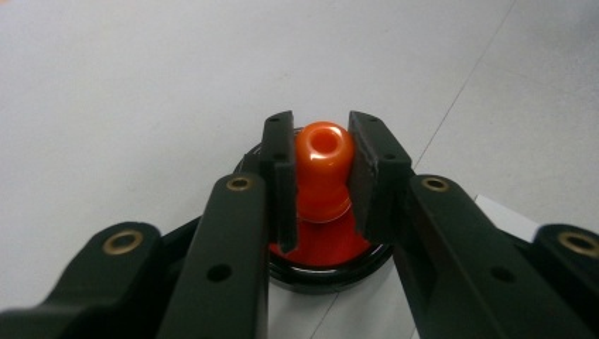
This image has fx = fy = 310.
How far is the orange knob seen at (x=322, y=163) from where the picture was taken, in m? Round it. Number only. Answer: 0.09
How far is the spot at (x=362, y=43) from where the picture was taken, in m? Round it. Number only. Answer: 0.19
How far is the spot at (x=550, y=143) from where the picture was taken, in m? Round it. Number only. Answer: 0.15
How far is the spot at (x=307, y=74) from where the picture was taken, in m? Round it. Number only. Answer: 0.18
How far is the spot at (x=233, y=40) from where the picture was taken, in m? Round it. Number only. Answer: 0.19
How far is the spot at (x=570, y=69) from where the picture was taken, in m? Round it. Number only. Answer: 0.18
